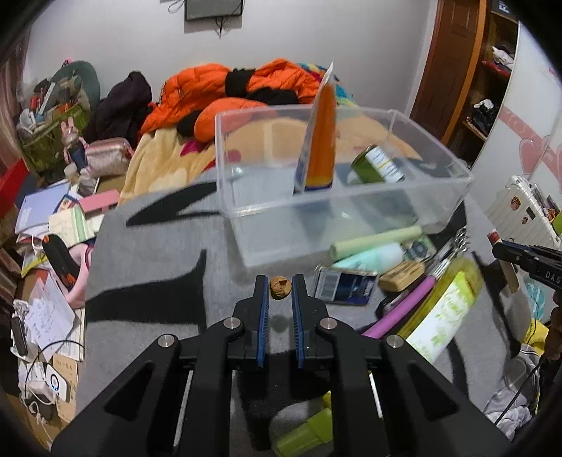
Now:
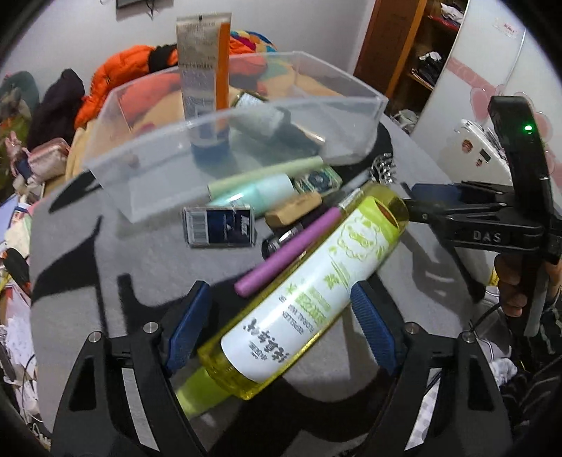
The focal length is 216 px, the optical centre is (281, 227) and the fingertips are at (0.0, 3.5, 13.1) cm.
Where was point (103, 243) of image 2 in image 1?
[213, 283]
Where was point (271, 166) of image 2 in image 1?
[383, 233]
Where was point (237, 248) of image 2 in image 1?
[355, 306]
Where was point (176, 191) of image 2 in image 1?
[293, 242]
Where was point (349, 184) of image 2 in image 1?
[438, 254]
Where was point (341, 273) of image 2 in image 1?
[442, 335]
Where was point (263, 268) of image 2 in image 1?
[379, 327]
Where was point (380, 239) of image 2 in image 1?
[465, 308]
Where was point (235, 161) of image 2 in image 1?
[351, 223]
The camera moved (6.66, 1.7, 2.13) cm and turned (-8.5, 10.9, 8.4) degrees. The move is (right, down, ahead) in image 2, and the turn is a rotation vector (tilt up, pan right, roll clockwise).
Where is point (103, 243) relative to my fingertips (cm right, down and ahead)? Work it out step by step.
In image 1: (213, 283)
Lens distortion: too large to triangulate
Depth by eye ≈ 13.1 cm
Right of the camera ≈ -14.4 cm
Down from the camera ≈ 1.4 cm
From the fingertips = (right, down, depth) - fingertips = (-14.4, 1.4, 13.1) - (0.0, 3.5, 13.1) = (-14.4, -2.1, 0.0) cm
Would the fingertips close on that exact spot? no
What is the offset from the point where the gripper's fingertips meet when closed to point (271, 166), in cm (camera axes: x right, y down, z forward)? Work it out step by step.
In image 1: (383, 233)
Lens distortion: too large to triangulate
Depth by eye ≈ 17.8 cm
Right of the camera = (x - centre x) · depth / focal length = (271 - 281) · 17.8 / 216 = -0.8 cm
Down from the camera = (y - centre y) · depth / focal length = (166 - 227) · 17.8 / 216 = -5.0 cm
From the fingertips = (right, down, depth) - fingertips = (-0.8, -5.0, 17.8) - (0.0, 3.5, 13.1) = (-0.8, -8.5, 4.7) cm
Would the fingertips close on that exact spot? no
